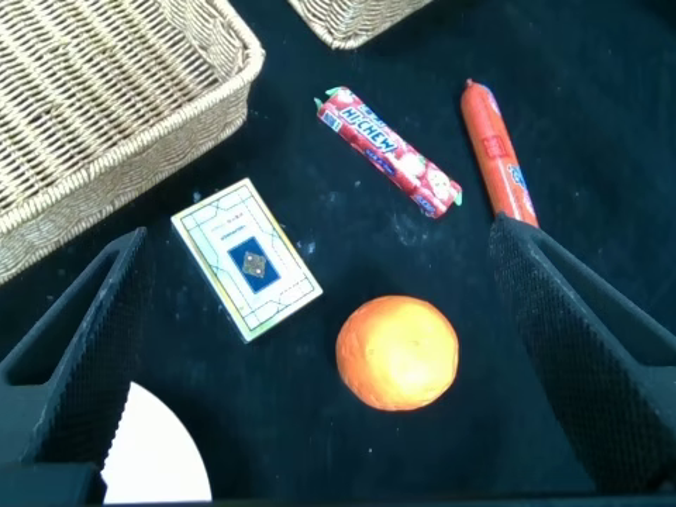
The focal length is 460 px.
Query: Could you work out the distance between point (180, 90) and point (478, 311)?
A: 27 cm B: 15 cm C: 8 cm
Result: A
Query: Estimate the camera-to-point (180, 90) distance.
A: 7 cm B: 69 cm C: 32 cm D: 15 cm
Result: C
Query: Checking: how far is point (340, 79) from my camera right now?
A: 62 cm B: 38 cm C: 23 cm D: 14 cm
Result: B
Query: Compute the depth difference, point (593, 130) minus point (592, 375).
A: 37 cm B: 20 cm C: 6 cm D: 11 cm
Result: A
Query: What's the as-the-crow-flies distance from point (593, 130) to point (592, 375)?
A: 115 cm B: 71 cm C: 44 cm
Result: C
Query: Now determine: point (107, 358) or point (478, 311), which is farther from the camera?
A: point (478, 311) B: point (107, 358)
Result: A
